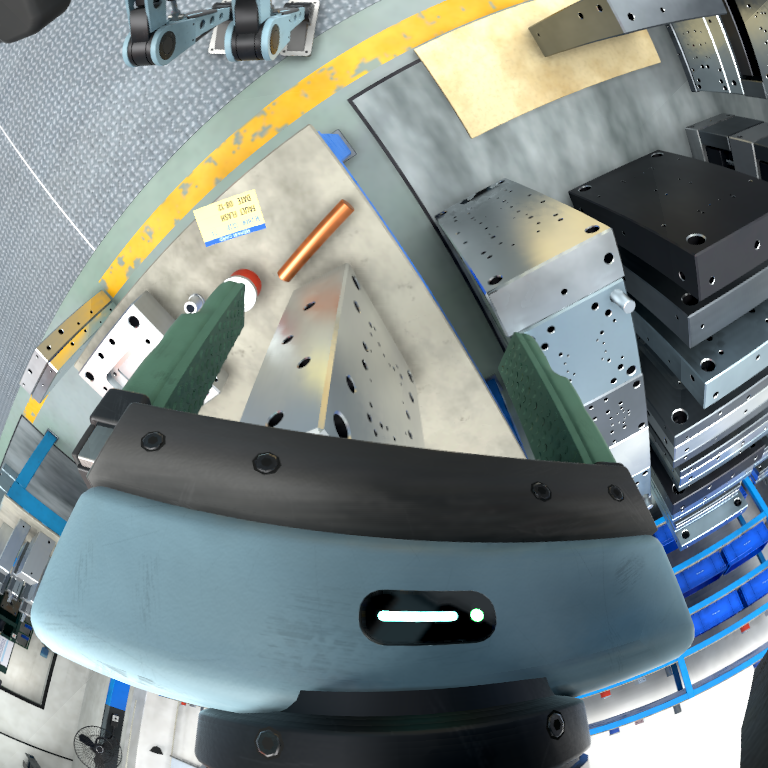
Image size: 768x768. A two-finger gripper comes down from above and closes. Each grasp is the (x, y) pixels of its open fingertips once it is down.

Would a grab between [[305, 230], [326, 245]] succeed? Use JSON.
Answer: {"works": true}

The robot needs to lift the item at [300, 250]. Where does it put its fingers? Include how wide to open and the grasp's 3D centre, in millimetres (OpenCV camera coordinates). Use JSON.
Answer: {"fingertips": [[303, 231], [325, 248]], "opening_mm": 50, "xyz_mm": [-122, -254, 627]}

